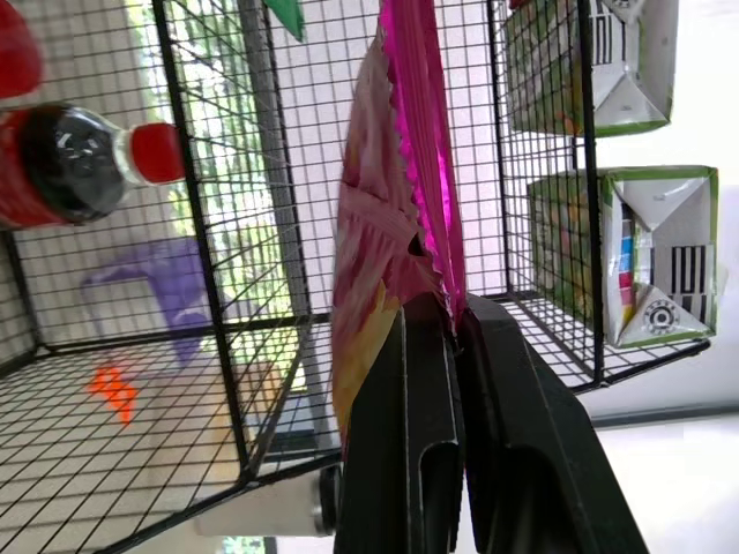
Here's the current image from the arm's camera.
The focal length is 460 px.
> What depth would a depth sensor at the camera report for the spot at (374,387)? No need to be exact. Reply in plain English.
In camera coordinates, the spot at (374,387) has a depth of 3 inches.
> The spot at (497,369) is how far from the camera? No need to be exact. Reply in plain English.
Relative to the camera, the spot at (497,369) sits at a depth of 3 inches.
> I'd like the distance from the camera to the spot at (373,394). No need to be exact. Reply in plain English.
Looking through the camera, the spot at (373,394) is about 3 inches away.
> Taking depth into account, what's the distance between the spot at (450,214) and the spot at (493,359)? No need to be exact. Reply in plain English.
The distance from the spot at (450,214) to the spot at (493,359) is 1 inch.
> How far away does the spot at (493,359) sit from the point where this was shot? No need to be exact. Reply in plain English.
The spot at (493,359) sits 3 inches from the camera.
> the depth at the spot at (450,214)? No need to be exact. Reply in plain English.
The spot at (450,214) sits 3 inches from the camera.
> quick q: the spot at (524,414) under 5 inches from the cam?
Yes
